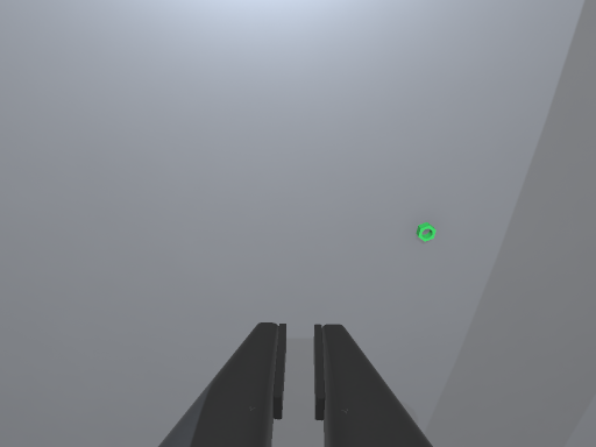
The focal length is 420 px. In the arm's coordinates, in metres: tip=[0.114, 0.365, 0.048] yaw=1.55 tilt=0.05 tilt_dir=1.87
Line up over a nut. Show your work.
Nut: pixel (428, 234)
Spot straight below the gripper: (292, 185)
Offset right in the image ~ 0.084 m
Offset up in the image ~ -0.030 m
Image right, in the arm's axes = (cos(yaw), sin(yaw)) = (cos(1.55), sin(1.55)) = (0.021, 1.000)
Image up, in the arm's axes = (-sin(yaw), cos(yaw)) = (-1.000, 0.021)
Move = offset right * image right + offset up * image up = 0.084 * (0.021, 1.000) + (-0.030) * (-1.000, 0.021) = (0.032, 0.083) m
Goal = tip + move = (0.114, 0.365) + (0.032, 0.083) = (0.146, 0.448) m
Length of the move = sqrt(0.032**2 + 0.083**2) = 0.089 m
Lined up to begin with (within 0.02 m)? 0.089 >= 0.02, so no
